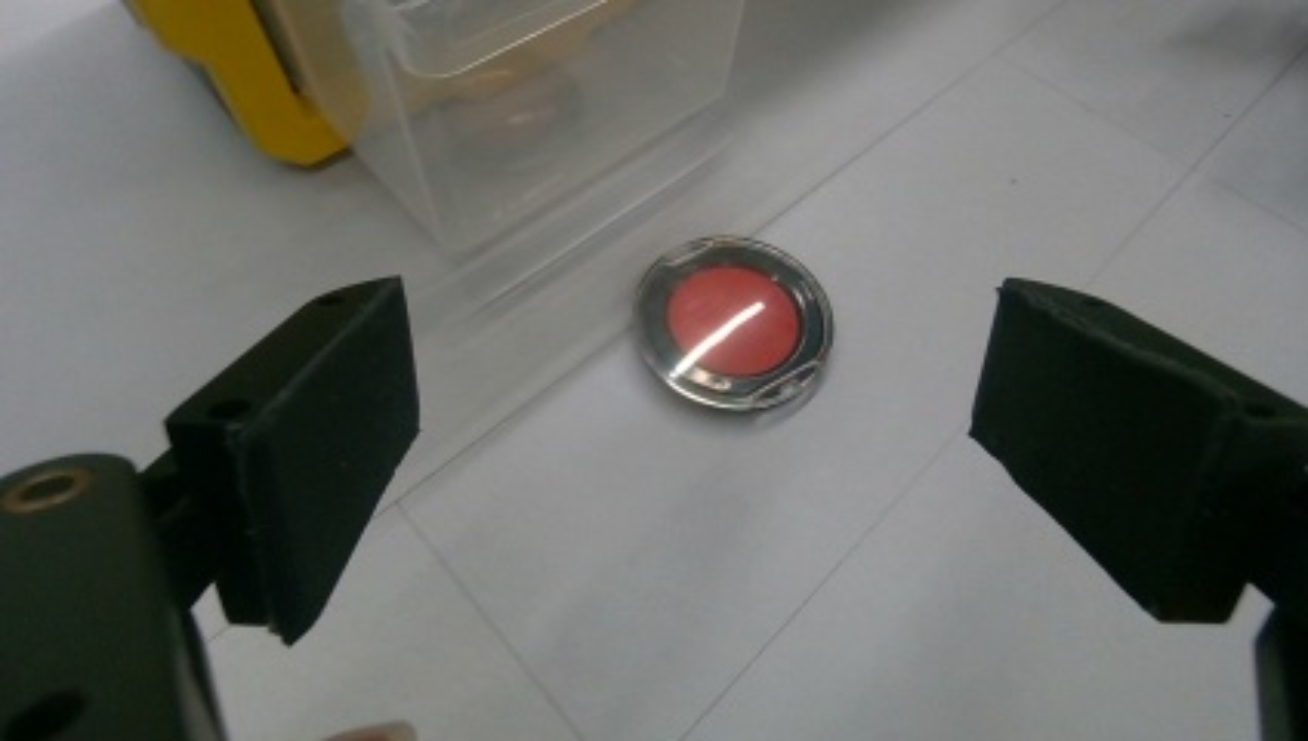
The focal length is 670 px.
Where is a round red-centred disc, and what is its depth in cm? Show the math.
Position in the image: (732, 316)
Endpoints: (667, 321), (797, 321)
Size in the image = 797 - 667 = 130 px
Actual size ≈ 4.0 cm
Depth = focal length × actual size / size in the image = 670 × 4.0 / 130 = 20.6 cm
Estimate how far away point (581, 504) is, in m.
0.182
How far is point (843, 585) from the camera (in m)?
0.175
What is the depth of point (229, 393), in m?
0.067
